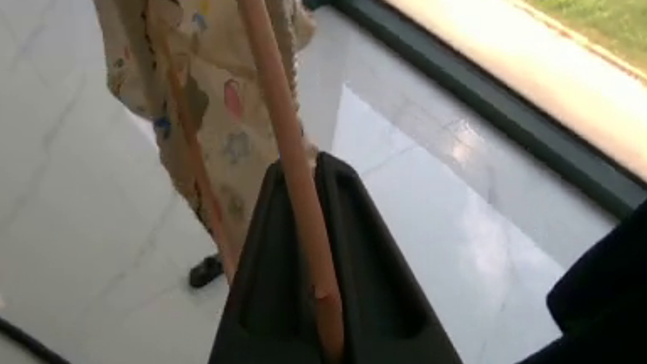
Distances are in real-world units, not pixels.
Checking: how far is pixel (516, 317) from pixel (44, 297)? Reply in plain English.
Close to 32.8 in.
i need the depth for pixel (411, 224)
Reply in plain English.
41.8 in from the camera.
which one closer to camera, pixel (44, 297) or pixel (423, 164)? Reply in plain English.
Looks like pixel (44, 297).
